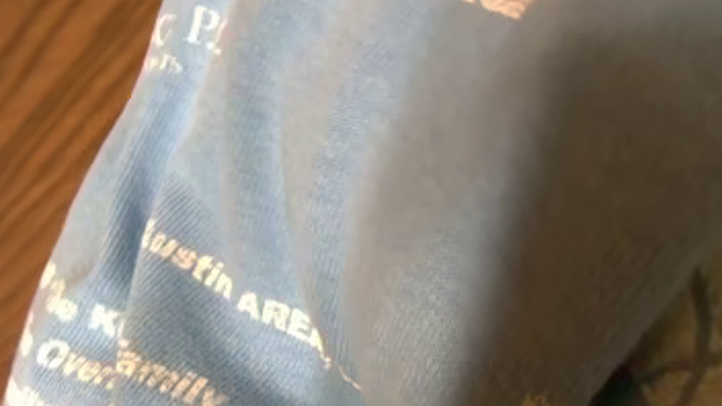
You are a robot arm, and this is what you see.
Depth estimate for the point at (552, 173), please. A rough figure will do.
about 10 centimeters

How do the point at (189, 208) and the point at (444, 93) compare, which is closer to the camera?
the point at (444, 93)

Tell me the distance from the viewpoint to the point at (175, 119). A rough figure will do.
about 17 centimeters

Camera-wise, the point at (222, 44) or the point at (429, 290), which is closer?
the point at (429, 290)

what's the real distance the point at (222, 44) to the point at (444, 93)
A rough figure will do.
about 6 centimeters

Work out how far the point at (152, 58) is from the point at (189, 208). A rough figure will do.
about 4 centimeters

Does the point at (152, 58) sit beyond the 30 centimeters mark from the camera?
no

